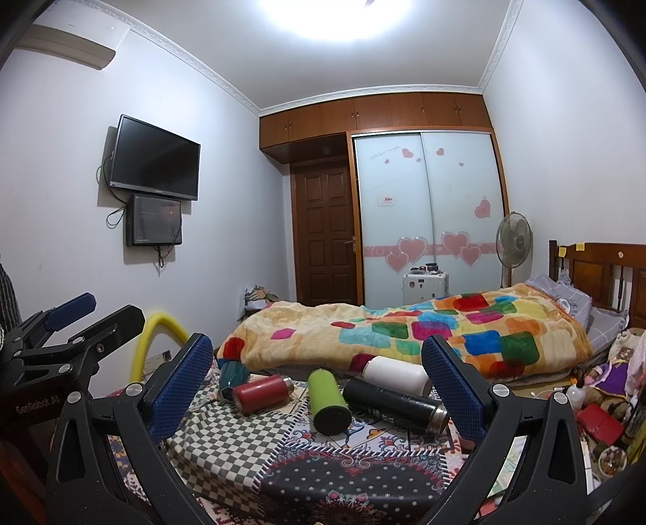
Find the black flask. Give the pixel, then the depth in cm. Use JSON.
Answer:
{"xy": [393, 404], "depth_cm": 36.4}

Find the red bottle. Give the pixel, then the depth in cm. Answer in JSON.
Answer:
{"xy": [260, 391], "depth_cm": 45.1}

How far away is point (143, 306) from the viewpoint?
120.9cm

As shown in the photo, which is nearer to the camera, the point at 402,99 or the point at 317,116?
the point at 402,99

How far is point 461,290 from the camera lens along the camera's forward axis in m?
2.08

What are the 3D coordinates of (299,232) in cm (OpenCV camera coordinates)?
(-21.1, -45.2, 321.1)

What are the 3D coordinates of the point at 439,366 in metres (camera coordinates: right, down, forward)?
(0.053, 0.042, 0.092)

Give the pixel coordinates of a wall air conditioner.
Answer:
(68,42)

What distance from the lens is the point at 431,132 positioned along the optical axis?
203.4 centimetres

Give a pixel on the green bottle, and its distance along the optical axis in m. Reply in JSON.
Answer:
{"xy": [325, 399], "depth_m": 0.388}

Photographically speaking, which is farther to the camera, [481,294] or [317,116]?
[317,116]

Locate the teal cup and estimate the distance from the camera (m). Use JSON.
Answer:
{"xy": [234, 373], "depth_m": 0.506}

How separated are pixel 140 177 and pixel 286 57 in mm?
1563

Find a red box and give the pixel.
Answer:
(597, 420)

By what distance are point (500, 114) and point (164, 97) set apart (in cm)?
283.9

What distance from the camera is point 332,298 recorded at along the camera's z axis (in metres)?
3.14

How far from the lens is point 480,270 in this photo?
2.01 m

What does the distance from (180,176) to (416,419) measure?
1.75 meters

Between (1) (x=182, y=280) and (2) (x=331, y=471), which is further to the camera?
(1) (x=182, y=280)

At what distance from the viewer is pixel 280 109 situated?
2451 millimetres

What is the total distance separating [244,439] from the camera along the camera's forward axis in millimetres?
347

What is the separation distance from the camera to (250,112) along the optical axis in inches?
92.26

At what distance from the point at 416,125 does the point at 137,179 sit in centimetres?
242.2
